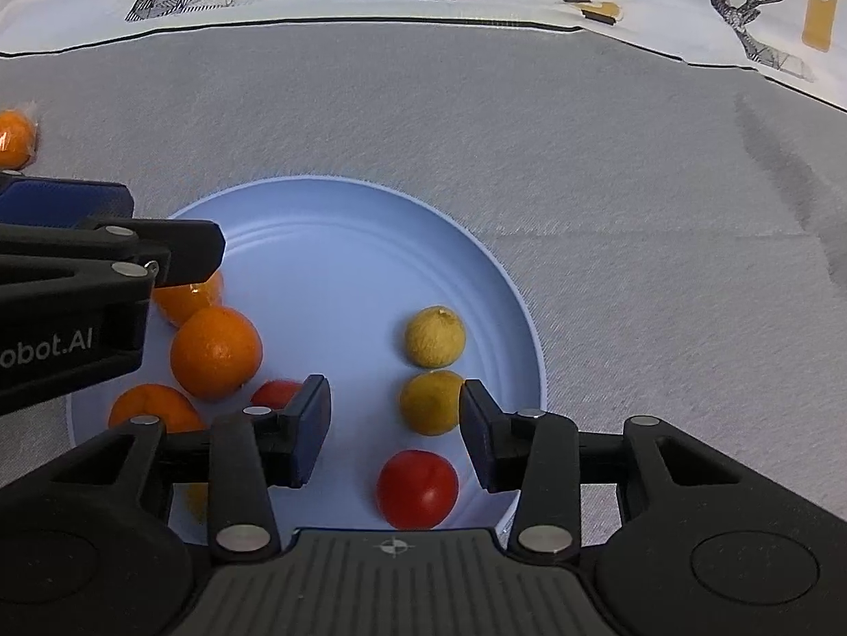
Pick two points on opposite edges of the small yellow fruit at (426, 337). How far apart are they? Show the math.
Physical size ≈ 2.5 cm
Endpoints: (404, 337), (465, 337)
Size in the image = 465 - 404 = 61 px
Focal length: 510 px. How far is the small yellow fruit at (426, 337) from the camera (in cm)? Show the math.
Distance from the camera = focal length × physical size / size in the image = 510 × 2.5 / 61 = 20.9 cm
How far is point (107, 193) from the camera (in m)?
0.145
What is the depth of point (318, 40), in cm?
34.9
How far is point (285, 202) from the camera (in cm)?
24.6
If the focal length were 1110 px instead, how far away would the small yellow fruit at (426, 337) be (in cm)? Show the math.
Distance from the camera = focal length × physical size / size in the image = 1110 × 2.5 / 61 = 45.5 cm
